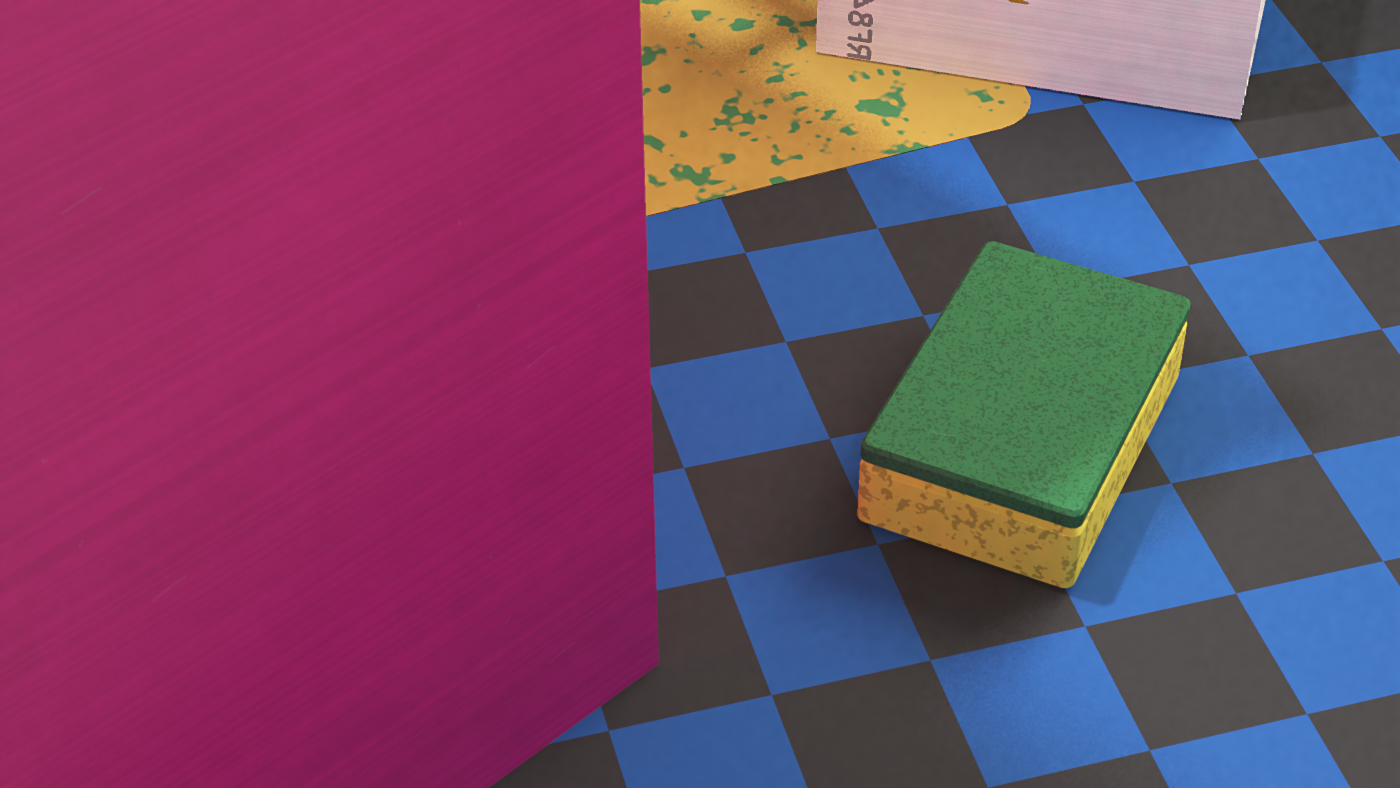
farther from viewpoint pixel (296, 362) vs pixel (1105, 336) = Pixel (1105, 336).
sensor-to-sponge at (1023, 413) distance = 60 cm.
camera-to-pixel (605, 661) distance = 56 cm.
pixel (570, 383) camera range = 50 cm.
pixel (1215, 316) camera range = 67 cm.
